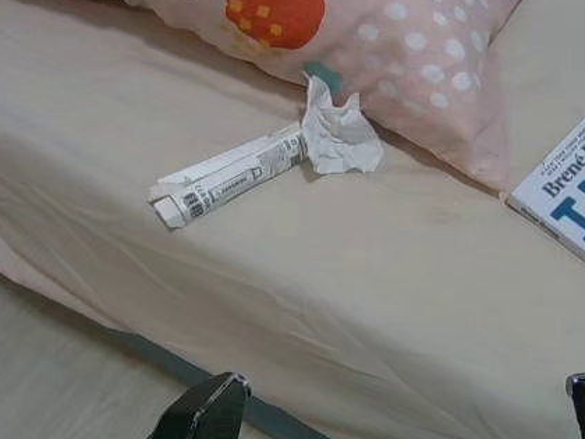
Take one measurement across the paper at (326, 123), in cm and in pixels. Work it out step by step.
True span ≈ 5.4 cm
Edges: (302, 125), (368, 122)
Apparent span = √((368 − 302)² + (125 − 122)²) = 66 px
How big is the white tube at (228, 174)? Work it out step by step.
True span ≈ 12.7 cm
Edges: (155, 211), (301, 138)
Apparent span = √((301 − 155)² + (211 − 138)²) = 163 px
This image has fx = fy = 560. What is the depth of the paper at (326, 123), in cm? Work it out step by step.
Depth = focal length × true span / apparent span = 560 × 5.4 / 66 = 45.8 cm
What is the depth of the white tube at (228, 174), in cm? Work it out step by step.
Depth = focal length × true span / apparent span = 560 × 12.7 / 163 = 43.6 cm
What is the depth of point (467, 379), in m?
0.391
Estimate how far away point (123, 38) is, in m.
0.495
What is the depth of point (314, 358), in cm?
43.4
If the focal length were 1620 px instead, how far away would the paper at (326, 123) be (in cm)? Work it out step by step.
Depth = focal length × true span / apparent span = 1620 × 5.4 / 66 = 132.5 cm
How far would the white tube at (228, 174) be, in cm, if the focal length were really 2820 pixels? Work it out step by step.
Depth = focal length × true span / apparent span = 2820 × 12.7 / 163 = 219.7 cm
